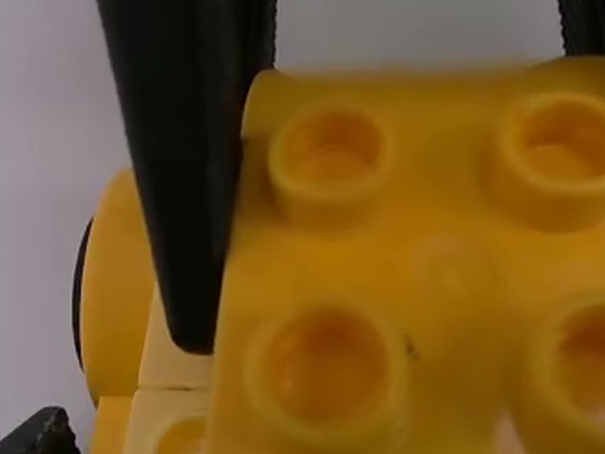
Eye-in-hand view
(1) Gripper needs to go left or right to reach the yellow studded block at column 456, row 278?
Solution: Right.
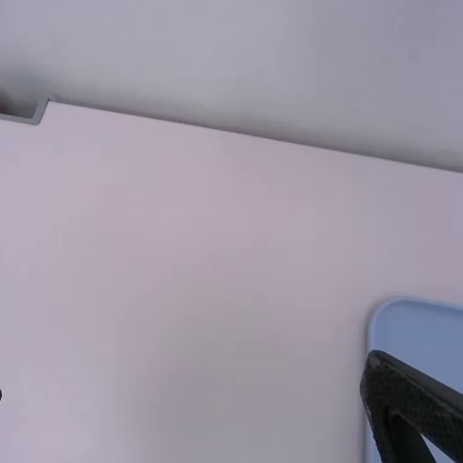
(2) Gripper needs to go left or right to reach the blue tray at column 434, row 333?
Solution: Right.
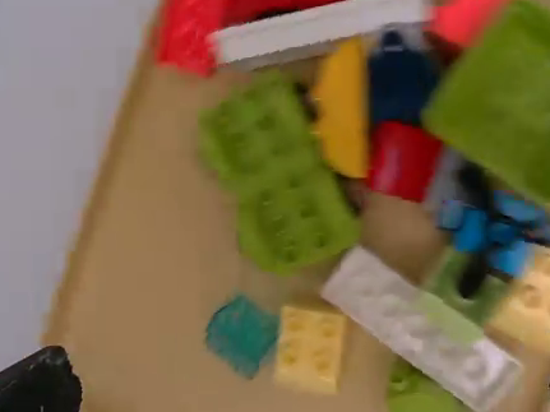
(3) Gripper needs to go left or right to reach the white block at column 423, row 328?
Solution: Right.
